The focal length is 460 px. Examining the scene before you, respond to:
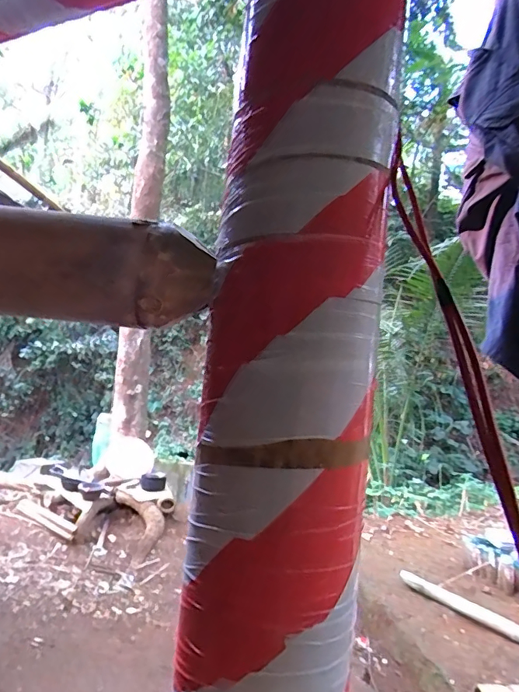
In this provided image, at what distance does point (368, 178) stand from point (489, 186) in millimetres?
771

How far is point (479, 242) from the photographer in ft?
3.189

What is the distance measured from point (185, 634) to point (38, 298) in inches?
9.04

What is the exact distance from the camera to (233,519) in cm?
27.4

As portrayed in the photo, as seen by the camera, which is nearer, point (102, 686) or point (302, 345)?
point (302, 345)

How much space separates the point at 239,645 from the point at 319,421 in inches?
5.29

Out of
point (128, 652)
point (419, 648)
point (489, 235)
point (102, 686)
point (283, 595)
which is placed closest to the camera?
point (283, 595)

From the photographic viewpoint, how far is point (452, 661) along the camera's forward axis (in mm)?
2263

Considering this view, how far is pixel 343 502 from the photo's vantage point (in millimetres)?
276

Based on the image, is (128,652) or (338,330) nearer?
(338,330)

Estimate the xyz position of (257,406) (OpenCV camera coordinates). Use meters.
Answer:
(-0.001, 0.036, 0.277)

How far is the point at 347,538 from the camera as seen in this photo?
0.916 ft

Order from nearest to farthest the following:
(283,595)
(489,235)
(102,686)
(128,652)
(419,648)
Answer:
1. (283,595)
2. (489,235)
3. (102,686)
4. (128,652)
5. (419,648)

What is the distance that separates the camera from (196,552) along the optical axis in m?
0.296

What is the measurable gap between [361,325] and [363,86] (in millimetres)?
148

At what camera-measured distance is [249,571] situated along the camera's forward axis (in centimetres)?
26.6

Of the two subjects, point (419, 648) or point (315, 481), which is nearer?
point (315, 481)

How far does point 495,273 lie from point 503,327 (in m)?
0.122

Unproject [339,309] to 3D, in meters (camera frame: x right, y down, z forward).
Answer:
(0.048, -0.022, 0.276)

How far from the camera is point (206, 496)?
11.42 inches

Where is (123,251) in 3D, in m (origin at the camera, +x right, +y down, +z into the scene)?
(-0.084, -0.058, 0.287)

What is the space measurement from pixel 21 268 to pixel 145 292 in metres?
0.077

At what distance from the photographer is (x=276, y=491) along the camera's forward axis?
0.267 meters
